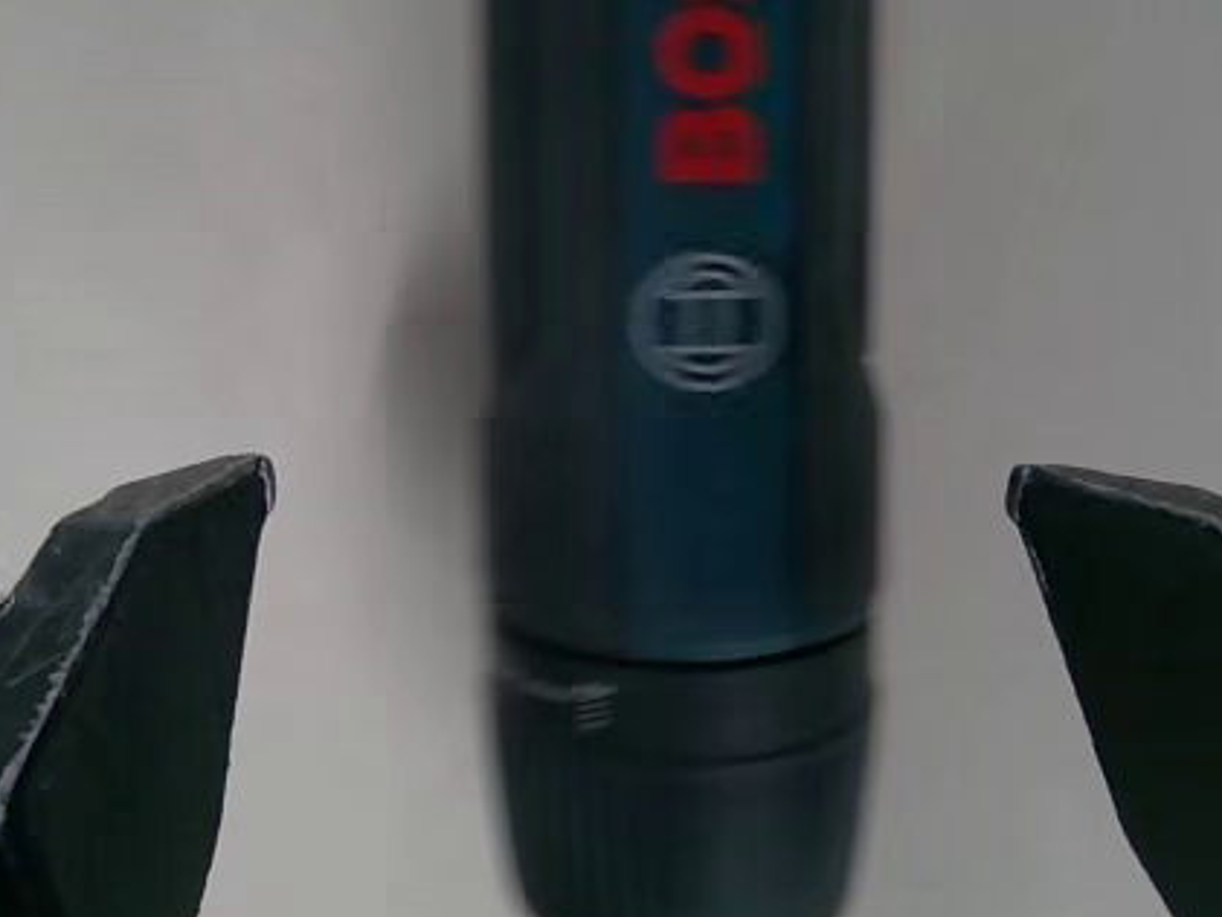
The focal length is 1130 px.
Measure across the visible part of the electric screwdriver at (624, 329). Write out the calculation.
Real size ~ 3.1 cm
Edges: (494, 329), (863, 329)
Size in pixels = 863 - 494 = 369 px
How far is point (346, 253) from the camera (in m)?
0.116
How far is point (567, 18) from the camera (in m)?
0.086
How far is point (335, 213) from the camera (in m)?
0.115
